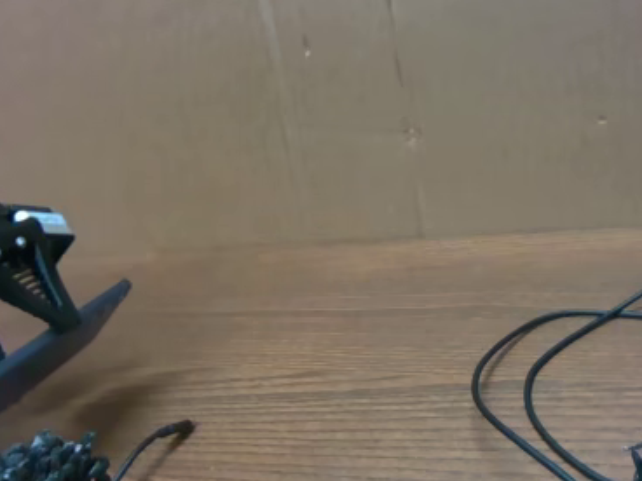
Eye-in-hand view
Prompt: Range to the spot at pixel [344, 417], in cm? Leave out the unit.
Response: 39.4

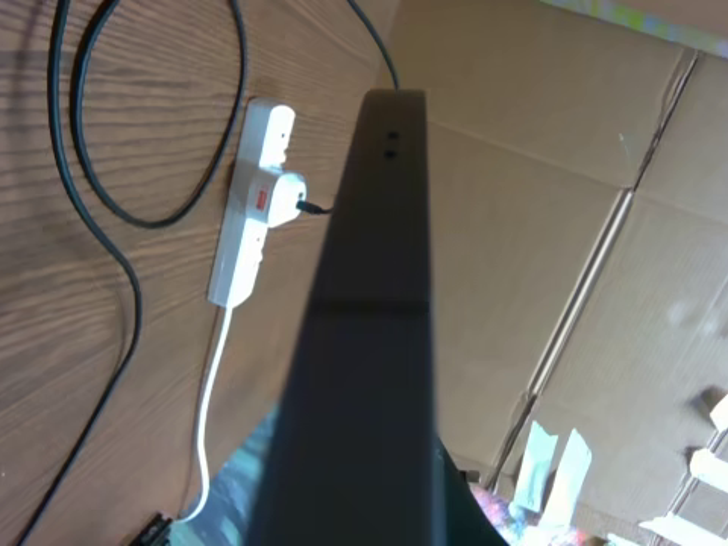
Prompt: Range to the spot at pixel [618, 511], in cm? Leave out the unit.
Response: 88.2

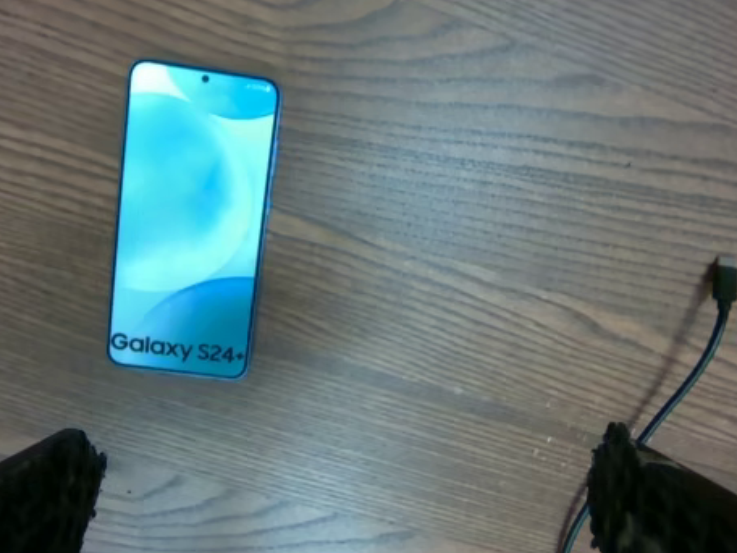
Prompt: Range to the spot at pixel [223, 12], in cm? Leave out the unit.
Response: 25.9

